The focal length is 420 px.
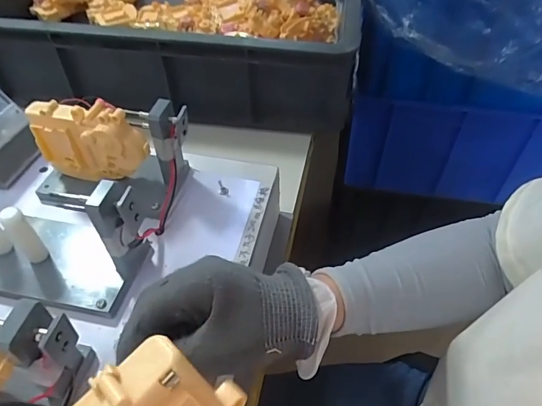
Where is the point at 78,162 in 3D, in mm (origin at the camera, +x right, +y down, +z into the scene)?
(-168, -36, 374)

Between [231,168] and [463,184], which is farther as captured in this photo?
[463,184]

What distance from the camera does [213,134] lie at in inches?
21.95

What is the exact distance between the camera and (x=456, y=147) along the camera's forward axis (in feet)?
2.553

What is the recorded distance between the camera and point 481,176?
0.821 m

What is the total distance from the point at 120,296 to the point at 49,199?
133 mm

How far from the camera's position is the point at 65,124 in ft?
1.141

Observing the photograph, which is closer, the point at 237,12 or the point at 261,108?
the point at 261,108

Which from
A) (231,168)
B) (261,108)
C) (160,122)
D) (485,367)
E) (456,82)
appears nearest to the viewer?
(485,367)

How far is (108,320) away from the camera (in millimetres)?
307

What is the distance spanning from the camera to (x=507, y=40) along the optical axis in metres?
0.609

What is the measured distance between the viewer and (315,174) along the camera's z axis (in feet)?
3.095

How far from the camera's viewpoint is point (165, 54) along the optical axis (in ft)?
1.649

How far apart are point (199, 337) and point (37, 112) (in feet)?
0.777

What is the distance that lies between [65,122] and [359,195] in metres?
0.744

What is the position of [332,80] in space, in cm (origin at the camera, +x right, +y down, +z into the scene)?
(7.2, -14.3, 49.2)

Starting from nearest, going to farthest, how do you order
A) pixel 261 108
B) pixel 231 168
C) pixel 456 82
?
pixel 231 168
pixel 261 108
pixel 456 82

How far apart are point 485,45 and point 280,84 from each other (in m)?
0.339

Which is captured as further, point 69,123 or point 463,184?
point 463,184

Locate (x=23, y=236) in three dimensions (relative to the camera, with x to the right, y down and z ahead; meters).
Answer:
(-0.180, 0.024, 0.313)

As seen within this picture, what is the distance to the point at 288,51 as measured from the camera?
1.542 ft

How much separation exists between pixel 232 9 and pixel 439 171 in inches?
19.24

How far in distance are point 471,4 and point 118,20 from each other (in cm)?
56.6
